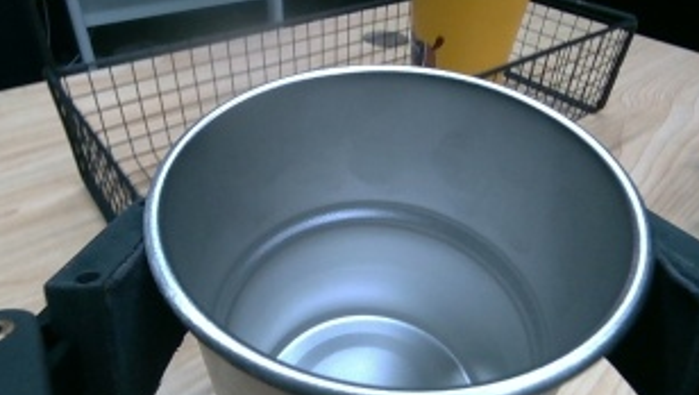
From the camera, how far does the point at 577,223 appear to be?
84 millimetres

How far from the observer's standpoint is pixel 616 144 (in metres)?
0.374

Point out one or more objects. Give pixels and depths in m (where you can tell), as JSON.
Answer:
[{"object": "yellow cup", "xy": [470, 12], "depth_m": 0.302}, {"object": "basket", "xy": [96, 130]}]

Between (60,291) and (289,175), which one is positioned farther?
(289,175)

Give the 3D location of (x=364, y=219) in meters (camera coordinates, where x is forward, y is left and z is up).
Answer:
(0.118, -0.003, -0.005)

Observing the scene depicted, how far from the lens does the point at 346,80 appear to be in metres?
0.095

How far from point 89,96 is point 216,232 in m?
0.373

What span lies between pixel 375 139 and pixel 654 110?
408 mm

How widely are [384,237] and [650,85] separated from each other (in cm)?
44.3

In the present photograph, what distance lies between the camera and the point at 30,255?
25.6 centimetres

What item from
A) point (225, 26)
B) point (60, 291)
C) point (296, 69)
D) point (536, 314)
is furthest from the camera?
point (225, 26)

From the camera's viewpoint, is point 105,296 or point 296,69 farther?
point 296,69

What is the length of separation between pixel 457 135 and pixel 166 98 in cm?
35.3

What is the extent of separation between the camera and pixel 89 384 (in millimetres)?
66

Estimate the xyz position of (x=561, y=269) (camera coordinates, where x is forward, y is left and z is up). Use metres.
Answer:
(0.089, -0.037, -0.013)

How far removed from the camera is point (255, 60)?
46.7cm

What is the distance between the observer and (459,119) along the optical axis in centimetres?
9.7

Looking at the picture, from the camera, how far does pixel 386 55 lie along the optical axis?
1.606 feet
